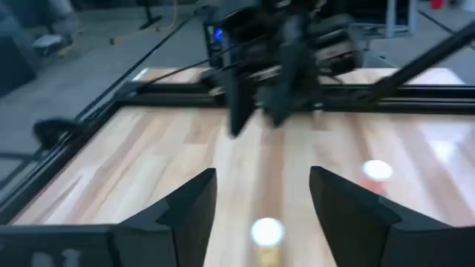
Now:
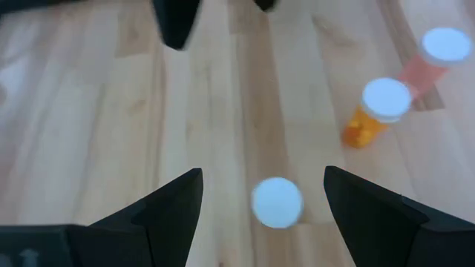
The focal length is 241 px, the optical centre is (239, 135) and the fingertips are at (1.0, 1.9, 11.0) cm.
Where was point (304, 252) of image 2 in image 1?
out of view
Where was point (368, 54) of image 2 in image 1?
[347, 172]
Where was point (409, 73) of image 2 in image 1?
[364, 184]
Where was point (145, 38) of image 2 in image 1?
[206, 136]
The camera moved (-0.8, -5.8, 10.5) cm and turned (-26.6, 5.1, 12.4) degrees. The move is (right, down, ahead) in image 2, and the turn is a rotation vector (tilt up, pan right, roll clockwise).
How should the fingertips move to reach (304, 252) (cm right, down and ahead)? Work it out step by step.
Same point in image 1: out of view, so can't triangulate
Estimated depth ≈ 16.8 cm
Right of the camera = (x - centre x) · depth / focal length = (304 - 239) · 16.8 / 241 = 4.5 cm
Down from the camera = (y - centre y) · depth / focal length = (252 - 135) · 16.8 / 241 = 8.2 cm
Offset = (right, down, depth) - fingertips = (4.5, 8.2, 16.8) - (1.0, 1.9, 11.0) = (3.5, 6.3, 5.8) cm
Between the fingers? no
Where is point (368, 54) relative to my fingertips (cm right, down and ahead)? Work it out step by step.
Same point in image 1: (347, 172)
Lens distortion: small
Without the rotation = (347, 172) rotated by (26.6, -5.1, -12.4) degrees = (321, 36)
Parallax in x = 321 - 368 = -47 px
Pixels from centre = 321 - 239 = 82 px
Depth = (focal length · move right - pixels from centre · move ahead) / parallax = (241 · (-0.8) - 82 · 10.5) / (-47) = (-192.8 - 861) / (-47) = -1053.8 / (-47) = 22.4 cm
Right of the camera = (x - centre x) · depth / focal length = (368 - 239) · 22.4 / 241 = 12.0 cm
Down from the camera = (y - centre y) · depth / focal length = (54 - 135) · 22.4 / 241 = -7.5 cm
Offset = (right, down, depth) - fingertips = (12.0, -7.5, 22.4) - (1.0, 1.9, 11.0) = (11.0, -9.4, 11.4) cm
Between the fingers? no
